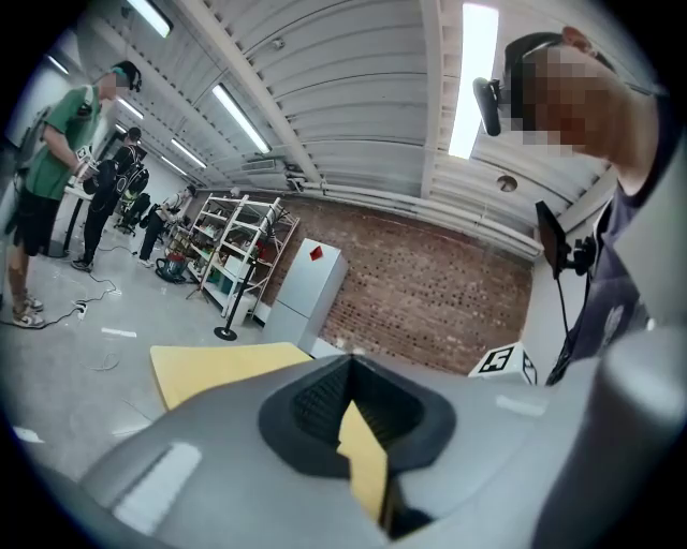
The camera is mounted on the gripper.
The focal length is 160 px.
> Say the depth of the surface at x=454, y=237. Give it in m. Answer in a sentence.
That's 2.02 metres.
> Say the depth of the surface at x=357, y=302. Give it in m. Answer in a sentence.
That's 2.17 metres.
> Say the depth of the surface at x=222, y=167. Give it in m. Answer in a sentence.
That's 3.48 metres.
